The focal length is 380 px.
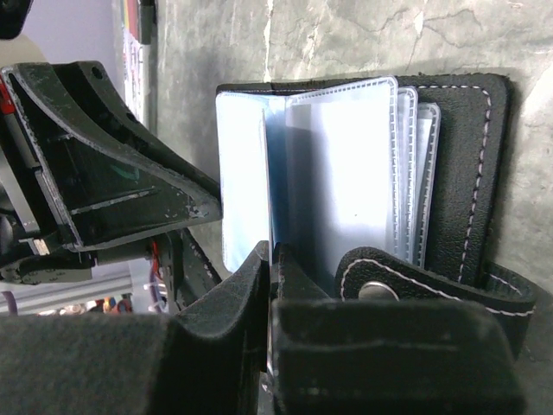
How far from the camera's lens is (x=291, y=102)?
5.84 inches

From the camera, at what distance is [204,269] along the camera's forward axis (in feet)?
0.956

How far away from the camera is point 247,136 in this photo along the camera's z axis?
0.178m

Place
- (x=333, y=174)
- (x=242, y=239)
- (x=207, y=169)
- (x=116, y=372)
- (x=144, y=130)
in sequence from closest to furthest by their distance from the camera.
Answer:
(x=116, y=372), (x=333, y=174), (x=242, y=239), (x=144, y=130), (x=207, y=169)

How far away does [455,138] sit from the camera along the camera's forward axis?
0.088 m

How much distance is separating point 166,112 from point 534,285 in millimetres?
323

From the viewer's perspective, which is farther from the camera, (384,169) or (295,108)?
(295,108)

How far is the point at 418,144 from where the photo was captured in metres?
0.097

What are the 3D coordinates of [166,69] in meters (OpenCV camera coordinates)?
(-0.094, -0.118, 0.323)

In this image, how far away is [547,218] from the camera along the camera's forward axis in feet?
0.242

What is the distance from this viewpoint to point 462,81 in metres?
0.084

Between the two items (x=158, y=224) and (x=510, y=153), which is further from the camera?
(x=158, y=224)

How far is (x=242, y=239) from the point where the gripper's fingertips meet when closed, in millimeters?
51

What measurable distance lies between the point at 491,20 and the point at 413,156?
3.5cm

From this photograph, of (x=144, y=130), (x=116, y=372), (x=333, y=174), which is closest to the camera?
(x=116, y=372)

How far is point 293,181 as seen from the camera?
152 mm

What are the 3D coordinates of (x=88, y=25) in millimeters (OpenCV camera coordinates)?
(-278, -269, 558)

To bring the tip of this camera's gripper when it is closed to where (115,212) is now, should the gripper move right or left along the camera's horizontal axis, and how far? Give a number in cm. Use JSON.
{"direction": "left", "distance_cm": 9.1}

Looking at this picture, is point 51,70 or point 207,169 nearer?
point 51,70

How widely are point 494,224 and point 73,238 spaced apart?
20.6 cm

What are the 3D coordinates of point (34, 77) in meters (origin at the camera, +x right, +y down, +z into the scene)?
(-0.119, -0.064, 0.187)

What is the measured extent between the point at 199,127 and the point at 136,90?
0.167 m

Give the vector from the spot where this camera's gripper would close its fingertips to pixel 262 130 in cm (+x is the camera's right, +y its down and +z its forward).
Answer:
(-0.6, -5.1, 1.1)

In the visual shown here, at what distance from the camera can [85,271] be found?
0.367 m

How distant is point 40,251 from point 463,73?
0.705 feet

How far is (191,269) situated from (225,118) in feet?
0.572

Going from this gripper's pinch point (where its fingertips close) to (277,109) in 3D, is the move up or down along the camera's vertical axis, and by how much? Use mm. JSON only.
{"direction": "up", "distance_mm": 59}
